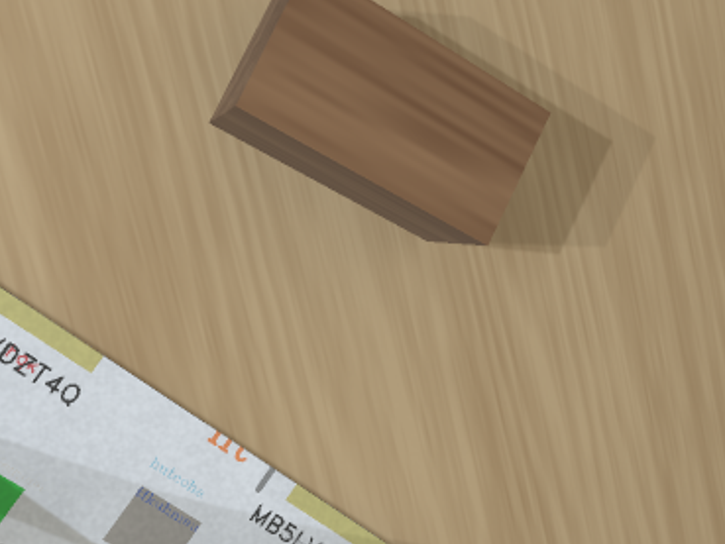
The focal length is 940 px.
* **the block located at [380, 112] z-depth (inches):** 4
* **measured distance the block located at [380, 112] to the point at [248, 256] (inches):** 1
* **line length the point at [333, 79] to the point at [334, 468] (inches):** 2
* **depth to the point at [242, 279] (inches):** 5
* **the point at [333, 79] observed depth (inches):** 4
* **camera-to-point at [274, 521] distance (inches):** 5
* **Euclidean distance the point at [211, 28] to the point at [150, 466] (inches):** 2
